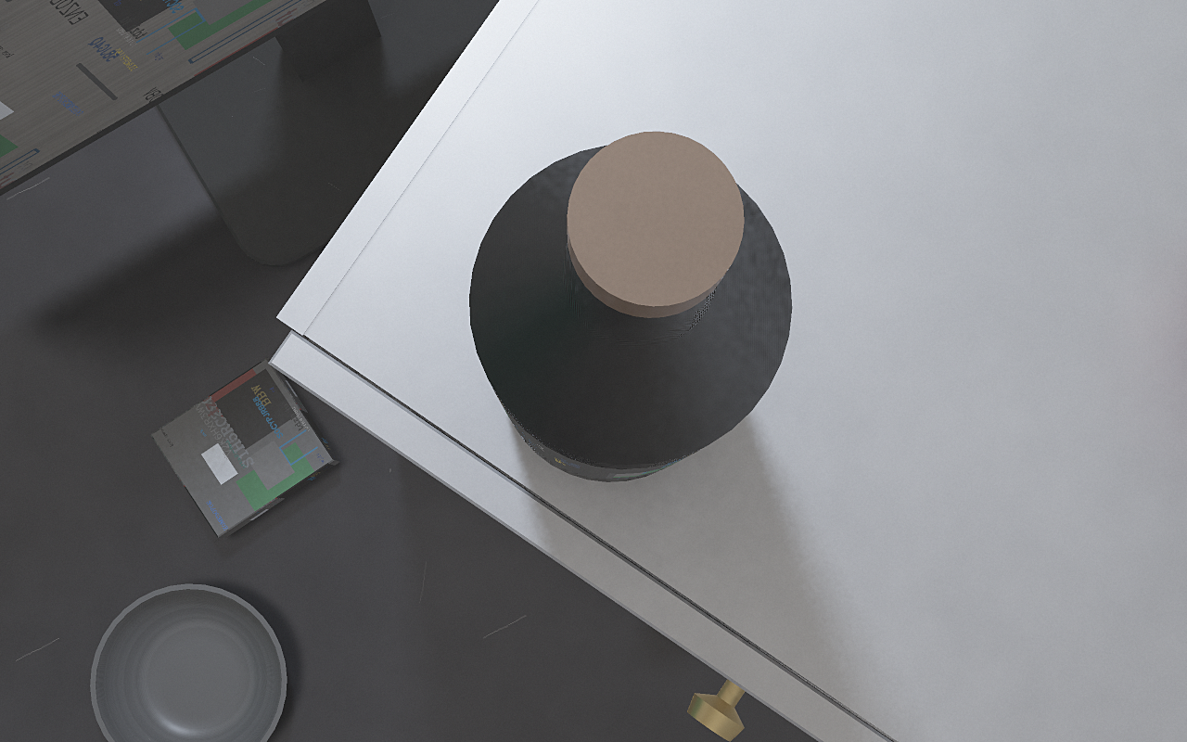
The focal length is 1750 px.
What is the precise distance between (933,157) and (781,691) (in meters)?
0.190

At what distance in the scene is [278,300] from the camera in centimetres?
104.7

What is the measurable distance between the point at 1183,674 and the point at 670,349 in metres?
0.312

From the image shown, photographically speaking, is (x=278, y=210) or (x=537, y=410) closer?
(x=537, y=410)

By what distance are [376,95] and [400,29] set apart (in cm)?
4.3

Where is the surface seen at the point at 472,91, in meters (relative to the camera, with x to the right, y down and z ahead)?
(-0.042, -0.096, 0.603)

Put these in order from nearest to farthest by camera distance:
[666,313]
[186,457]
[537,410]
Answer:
1. [666,313]
2. [537,410]
3. [186,457]

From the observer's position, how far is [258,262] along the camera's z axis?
104.9cm

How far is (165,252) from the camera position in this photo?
1048mm

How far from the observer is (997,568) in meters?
0.592

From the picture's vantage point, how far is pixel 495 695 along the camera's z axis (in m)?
1.029

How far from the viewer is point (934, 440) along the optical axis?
59.5 cm

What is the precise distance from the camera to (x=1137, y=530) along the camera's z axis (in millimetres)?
594

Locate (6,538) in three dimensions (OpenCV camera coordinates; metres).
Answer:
(-0.347, 0.099, 1.032)

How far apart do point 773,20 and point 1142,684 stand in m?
0.259

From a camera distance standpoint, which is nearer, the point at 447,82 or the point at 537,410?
the point at 537,410

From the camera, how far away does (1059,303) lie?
600 millimetres
